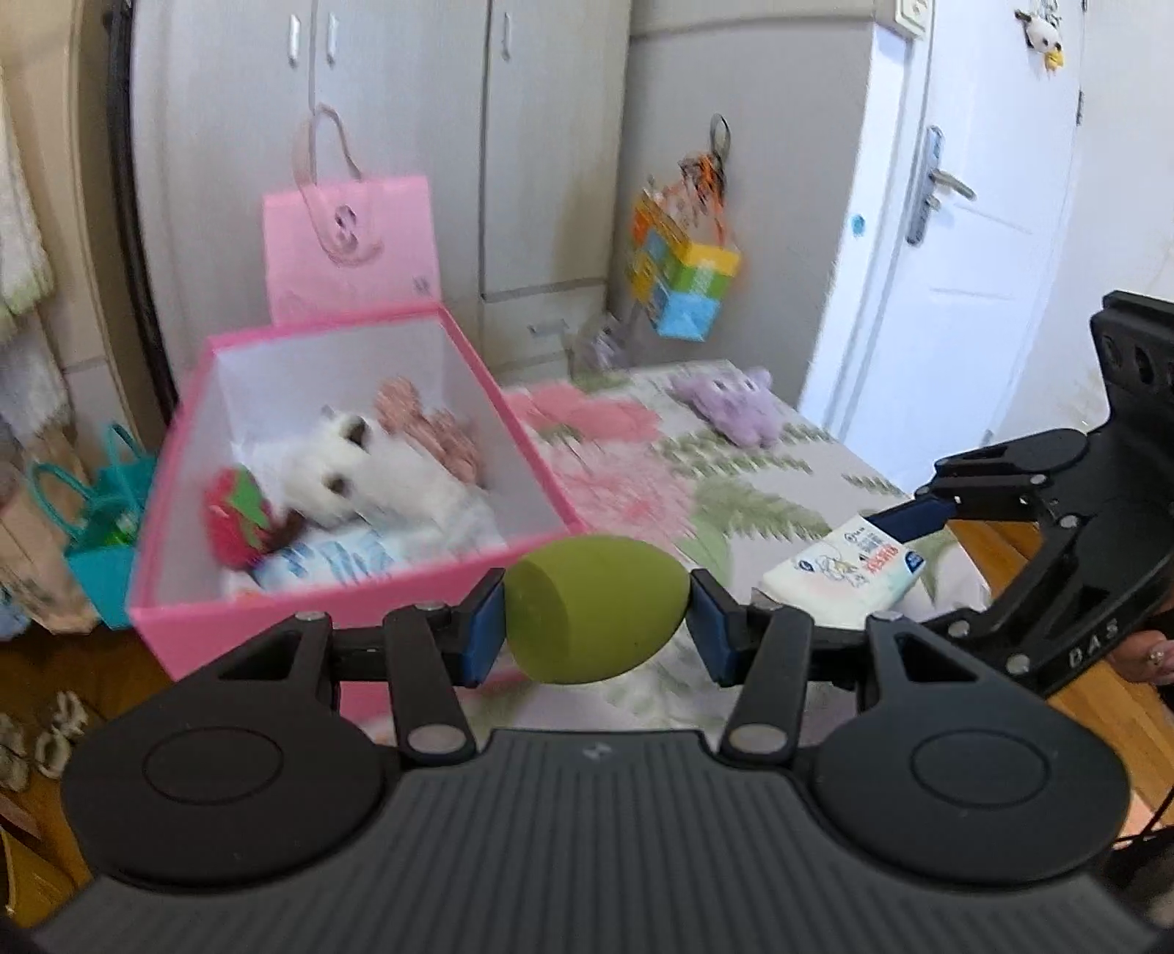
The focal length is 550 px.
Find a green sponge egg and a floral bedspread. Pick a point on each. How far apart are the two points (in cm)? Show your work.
Green sponge egg: pixel (593, 607), depth ≈ 12.4 cm
Floral bedspread: pixel (633, 459), depth ≈ 46.9 cm
Offset in the image plane ≈ 4.7 cm
Depth offset = 46.9 - 12.4 = 34.5 cm
Distance = √(offset in the image plane² + depth offset²) = √(4.7² + 34.5²) = 34.8 cm
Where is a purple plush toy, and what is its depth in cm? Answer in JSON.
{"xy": [735, 402], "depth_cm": 50.6}
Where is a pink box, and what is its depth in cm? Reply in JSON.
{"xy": [266, 382], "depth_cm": 39.1}
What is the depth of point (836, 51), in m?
0.619
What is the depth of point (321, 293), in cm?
83.6
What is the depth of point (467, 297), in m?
1.161
